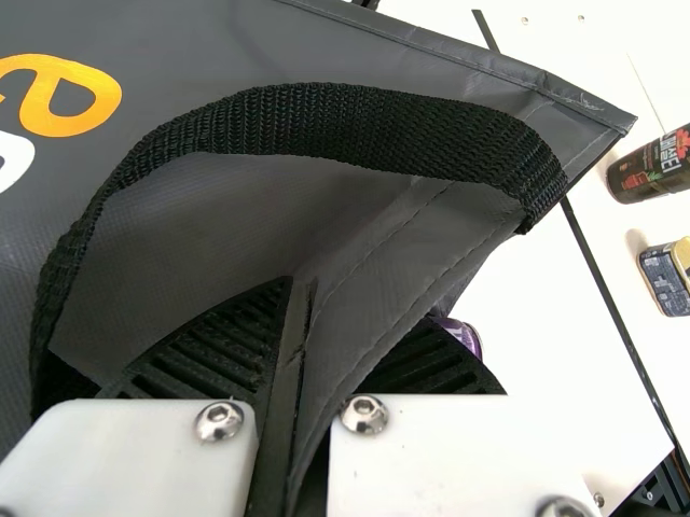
The camera's distance to pixel (594,200) comes out to 546 millimetres.
Measured from the camera, pixel (557,347) is 457 millimetres away.
The range from the camera to pixel (547,386) is 438 millimetres.
Pixel (640,478) is at a depth of 457 millimetres.
The distance between the lens and pixel (521,276) is 462 millimetres.
Along the camera's viewing axis, pixel (560,389) is 444 millimetres out.
Pixel (569,434) lies at roughly 434 millimetres from the camera.
